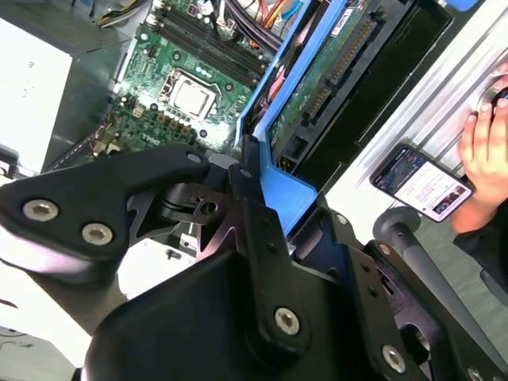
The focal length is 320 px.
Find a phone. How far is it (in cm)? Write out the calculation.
Pixel: (408, 176)
Edges: (408, 207), (434, 163)
Span in the image = sqrt((434 - 408)**2 + (207 - 163)**2) = 51 px
Actual span ~ 8.0 cm
Distance from the camera = focal length * actual span / span in the image = 320 * 8.0 / 51 = 50.2 cm
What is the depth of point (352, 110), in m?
0.125
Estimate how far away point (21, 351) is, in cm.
184.0
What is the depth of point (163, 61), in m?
0.394
